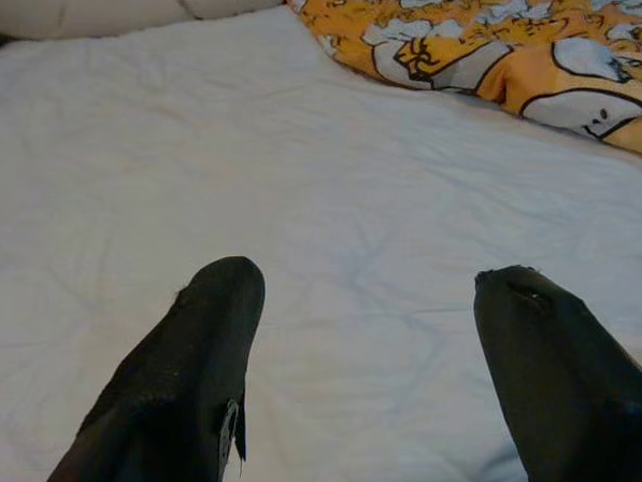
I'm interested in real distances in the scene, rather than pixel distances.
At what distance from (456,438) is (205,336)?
252mm

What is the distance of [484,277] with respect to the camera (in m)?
0.101

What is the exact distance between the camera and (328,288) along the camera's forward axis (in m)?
0.371

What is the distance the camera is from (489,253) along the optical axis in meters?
0.388

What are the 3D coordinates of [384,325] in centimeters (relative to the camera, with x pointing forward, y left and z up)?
(33.8, -4.9, -6.6)

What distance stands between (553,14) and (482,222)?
691 mm

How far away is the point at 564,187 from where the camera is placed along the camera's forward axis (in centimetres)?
45.0

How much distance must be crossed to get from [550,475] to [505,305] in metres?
0.030

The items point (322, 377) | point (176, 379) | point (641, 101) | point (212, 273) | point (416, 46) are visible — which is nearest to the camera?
point (176, 379)

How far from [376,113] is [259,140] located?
0.169 metres

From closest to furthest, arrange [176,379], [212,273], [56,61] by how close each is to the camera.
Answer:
[176,379] → [212,273] → [56,61]

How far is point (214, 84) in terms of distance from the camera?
0.749m

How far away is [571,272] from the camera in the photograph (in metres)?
0.360

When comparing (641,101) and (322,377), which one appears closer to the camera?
(322,377)

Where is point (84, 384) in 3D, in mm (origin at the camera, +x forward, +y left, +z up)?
(319, 171, -104)

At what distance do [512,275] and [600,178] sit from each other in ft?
1.492

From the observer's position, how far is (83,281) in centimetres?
40.1

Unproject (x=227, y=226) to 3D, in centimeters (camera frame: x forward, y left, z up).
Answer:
(44.7, 9.5, 1.4)

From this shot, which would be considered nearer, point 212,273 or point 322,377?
point 212,273

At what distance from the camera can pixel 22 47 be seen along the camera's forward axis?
3.289 feet

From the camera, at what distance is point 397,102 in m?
0.639

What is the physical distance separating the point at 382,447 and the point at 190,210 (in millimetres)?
314

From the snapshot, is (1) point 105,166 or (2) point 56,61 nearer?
(1) point 105,166
